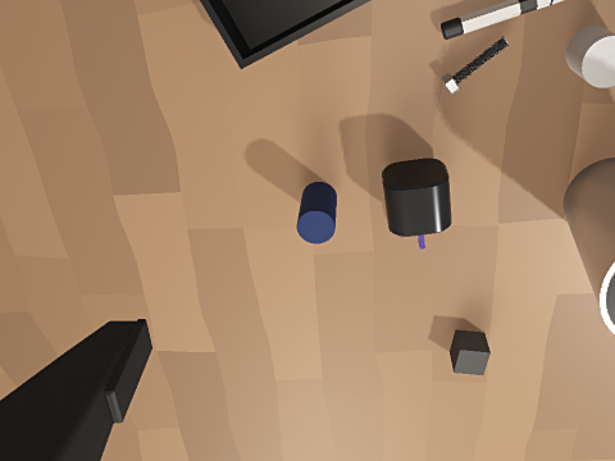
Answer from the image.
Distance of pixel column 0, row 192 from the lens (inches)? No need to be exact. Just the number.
17

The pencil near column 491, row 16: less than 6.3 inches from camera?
no

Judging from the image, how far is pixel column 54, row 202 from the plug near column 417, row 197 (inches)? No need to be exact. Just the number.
11

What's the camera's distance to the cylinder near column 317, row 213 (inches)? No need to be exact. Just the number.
15

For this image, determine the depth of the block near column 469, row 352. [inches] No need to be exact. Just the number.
18

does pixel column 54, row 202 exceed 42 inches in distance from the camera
no

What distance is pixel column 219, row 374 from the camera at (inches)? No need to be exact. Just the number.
20

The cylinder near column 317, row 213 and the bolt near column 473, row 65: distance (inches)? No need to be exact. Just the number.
5

